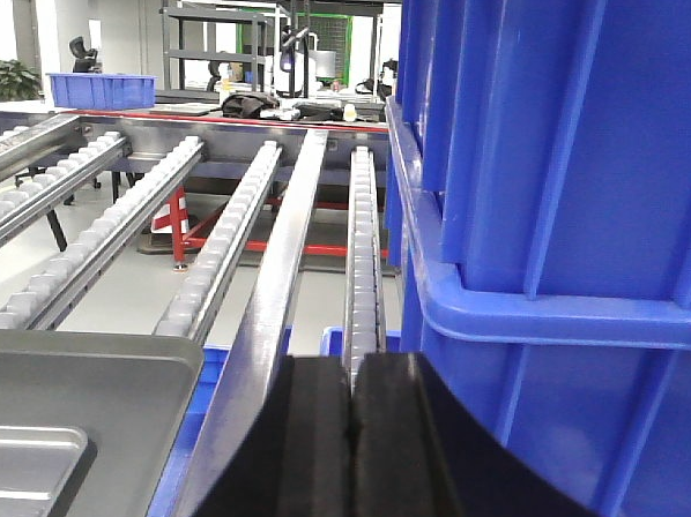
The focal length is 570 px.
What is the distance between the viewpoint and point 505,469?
7.7cm

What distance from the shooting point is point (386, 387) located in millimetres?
97

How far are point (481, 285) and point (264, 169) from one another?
0.725m

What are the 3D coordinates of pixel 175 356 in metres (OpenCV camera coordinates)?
(-0.132, 0.076, 0.448)

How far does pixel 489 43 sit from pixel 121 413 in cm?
33.1

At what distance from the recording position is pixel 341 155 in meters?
1.023

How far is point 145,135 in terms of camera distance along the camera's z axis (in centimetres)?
100.8

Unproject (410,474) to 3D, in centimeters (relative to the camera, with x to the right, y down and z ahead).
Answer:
(0.9, 2.9, 7.7)

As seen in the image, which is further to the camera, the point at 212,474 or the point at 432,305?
the point at 212,474

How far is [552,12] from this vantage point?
20.5 cm

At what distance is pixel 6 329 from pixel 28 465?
0.207m

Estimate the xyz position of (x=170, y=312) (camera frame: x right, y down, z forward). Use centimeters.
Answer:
(-16.8, 5.2, 55.3)

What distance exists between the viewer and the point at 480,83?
0.239 meters

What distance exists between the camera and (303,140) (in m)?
1.033

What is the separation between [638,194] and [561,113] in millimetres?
48

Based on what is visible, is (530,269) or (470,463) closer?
(470,463)

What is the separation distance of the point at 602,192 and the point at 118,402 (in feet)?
1.121

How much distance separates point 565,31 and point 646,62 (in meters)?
0.032

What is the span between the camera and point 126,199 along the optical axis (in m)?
0.844

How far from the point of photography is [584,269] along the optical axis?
0.805ft

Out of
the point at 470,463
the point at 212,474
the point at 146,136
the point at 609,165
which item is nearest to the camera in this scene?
the point at 470,463

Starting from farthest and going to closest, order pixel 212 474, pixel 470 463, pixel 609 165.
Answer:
1. pixel 212 474
2. pixel 609 165
3. pixel 470 463
